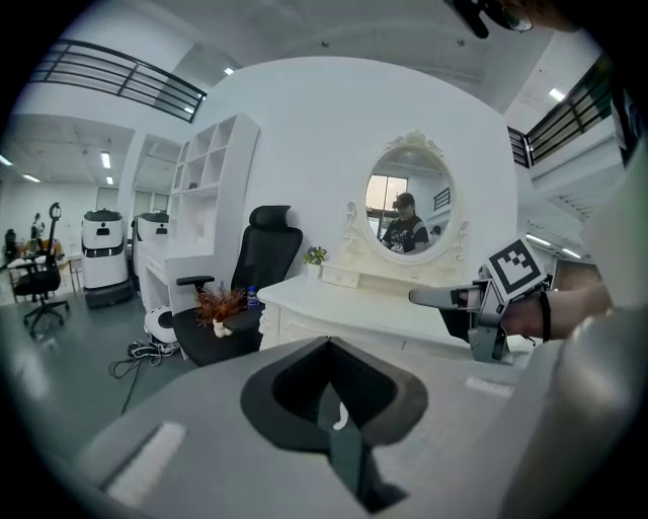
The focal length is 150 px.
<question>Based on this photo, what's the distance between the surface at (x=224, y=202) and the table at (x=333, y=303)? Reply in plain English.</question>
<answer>Between the surface at (x=224, y=202) and the table at (x=333, y=303), the distance is 105.4 cm.</answer>
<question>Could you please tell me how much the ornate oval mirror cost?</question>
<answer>I'm afraid I can't tell the mirror's price from the photo.</answer>
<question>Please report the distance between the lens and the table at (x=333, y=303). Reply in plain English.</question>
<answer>The estimated depth of the table at (x=333, y=303) from the camera is 49.6 cm.</answer>
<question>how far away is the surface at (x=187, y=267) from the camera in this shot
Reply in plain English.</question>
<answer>The picture puts the surface at (x=187, y=267) at a depth of 77.1 cm.</answer>
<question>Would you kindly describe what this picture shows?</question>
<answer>A fisheye view shows a bright indoor space with white furniture, office chairs, tall white and black machines in the background, and a person's arm with a gripper-like device bearing a black-and-white square marker.</answer>
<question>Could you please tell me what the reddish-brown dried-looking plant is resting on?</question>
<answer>It is resting on the seat of a black office chair.</answer>
